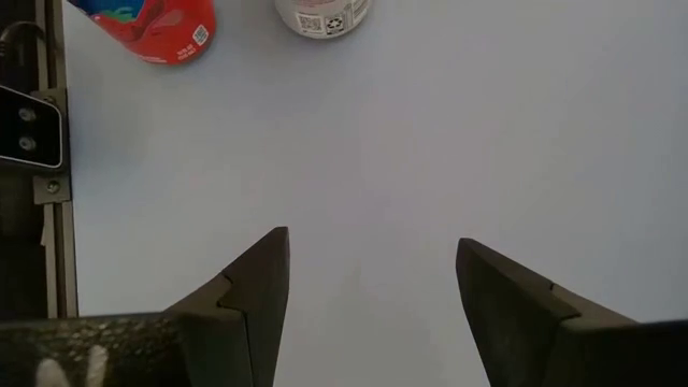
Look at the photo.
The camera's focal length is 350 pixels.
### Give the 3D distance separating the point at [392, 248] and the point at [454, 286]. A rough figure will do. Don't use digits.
five centimetres

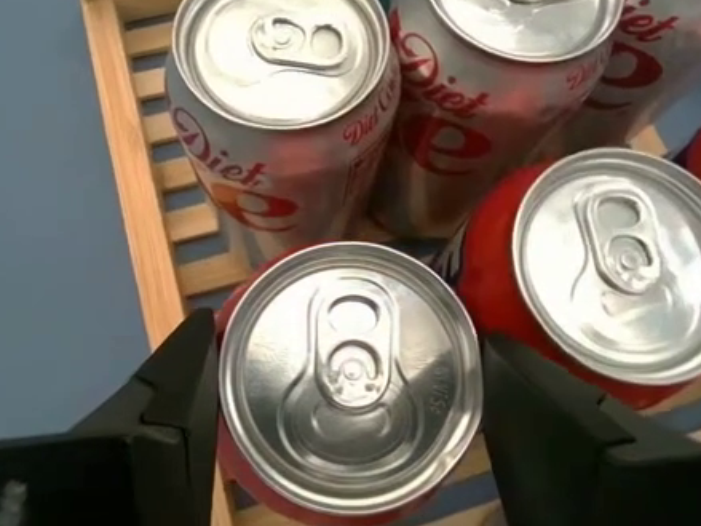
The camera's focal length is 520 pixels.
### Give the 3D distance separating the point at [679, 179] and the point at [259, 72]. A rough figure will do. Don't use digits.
eleven centimetres

